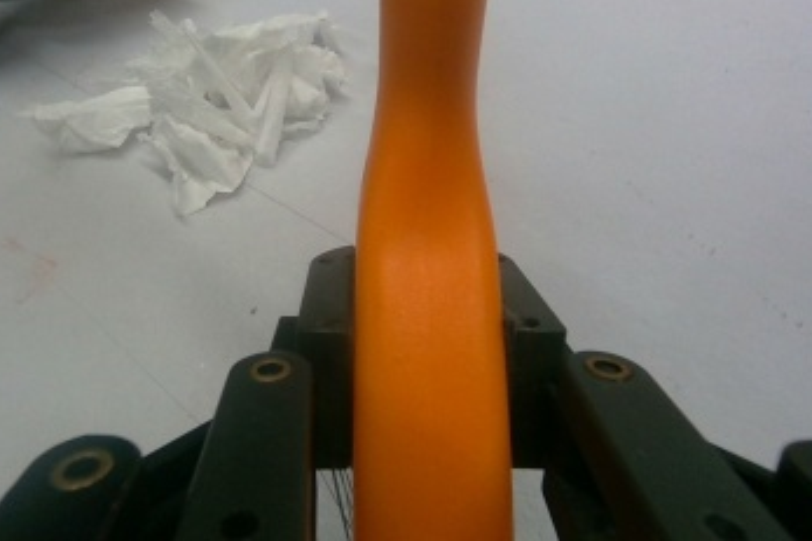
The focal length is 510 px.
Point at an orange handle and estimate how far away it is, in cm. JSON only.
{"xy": [434, 441], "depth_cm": 6.9}
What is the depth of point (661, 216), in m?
0.199
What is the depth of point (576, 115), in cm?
23.6
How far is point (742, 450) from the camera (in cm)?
14.9
